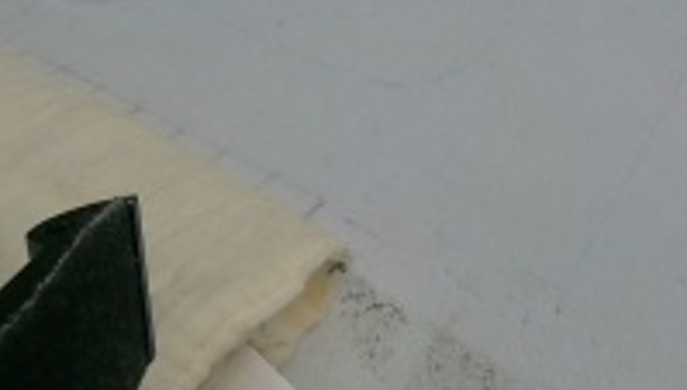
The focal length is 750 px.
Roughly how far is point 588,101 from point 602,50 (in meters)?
0.037

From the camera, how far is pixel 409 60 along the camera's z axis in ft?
0.945

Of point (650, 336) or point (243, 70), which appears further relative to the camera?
point (243, 70)

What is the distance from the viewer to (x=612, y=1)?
323 mm

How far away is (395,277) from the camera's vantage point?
211 millimetres

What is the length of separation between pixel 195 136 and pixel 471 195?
0.093m

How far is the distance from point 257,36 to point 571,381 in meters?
0.179

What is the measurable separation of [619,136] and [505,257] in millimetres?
74

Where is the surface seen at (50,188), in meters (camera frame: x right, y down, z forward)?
(-0.075, -0.002, 0.195)

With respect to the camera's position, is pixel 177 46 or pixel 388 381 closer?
pixel 388 381

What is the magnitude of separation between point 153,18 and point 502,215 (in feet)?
0.539

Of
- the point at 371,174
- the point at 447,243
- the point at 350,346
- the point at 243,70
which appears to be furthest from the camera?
the point at 243,70

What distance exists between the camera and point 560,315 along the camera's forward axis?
0.667 ft

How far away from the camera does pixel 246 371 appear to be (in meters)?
0.169

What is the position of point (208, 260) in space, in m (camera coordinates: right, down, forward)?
(-0.031, 0.015, 0.176)

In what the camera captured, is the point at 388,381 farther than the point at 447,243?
No

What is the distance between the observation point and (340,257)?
0.632 feet

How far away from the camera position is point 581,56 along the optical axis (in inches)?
11.52

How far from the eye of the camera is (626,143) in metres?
0.256

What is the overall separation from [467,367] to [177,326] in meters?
0.075

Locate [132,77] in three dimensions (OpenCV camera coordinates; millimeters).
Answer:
(-76, -42, 275)

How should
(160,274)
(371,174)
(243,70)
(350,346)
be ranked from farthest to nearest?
(243,70)
(371,174)
(350,346)
(160,274)

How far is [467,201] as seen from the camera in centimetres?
23.4
